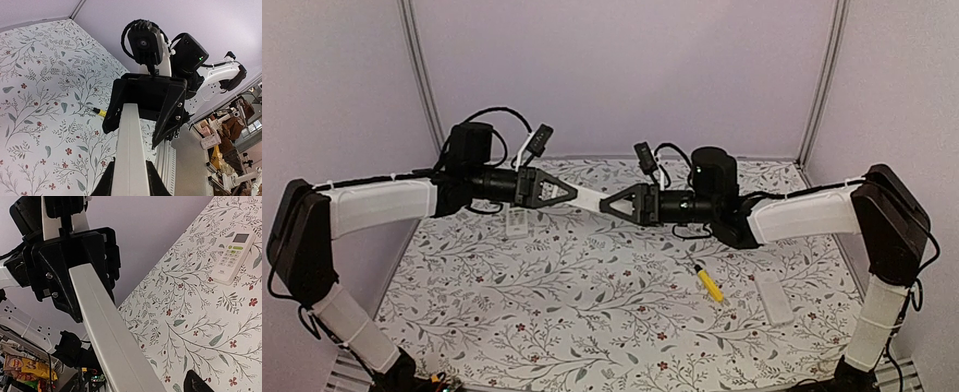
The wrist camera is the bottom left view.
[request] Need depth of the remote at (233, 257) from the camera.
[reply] 34 cm.
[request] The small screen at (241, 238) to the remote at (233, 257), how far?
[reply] 6 cm.
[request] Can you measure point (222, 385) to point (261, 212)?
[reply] 39 cm.
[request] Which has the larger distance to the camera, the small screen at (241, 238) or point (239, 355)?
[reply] The small screen at (241, 238).
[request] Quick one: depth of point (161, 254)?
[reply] 67 cm.
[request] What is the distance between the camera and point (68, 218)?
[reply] 17 cm.
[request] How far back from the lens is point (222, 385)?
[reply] 24 cm.
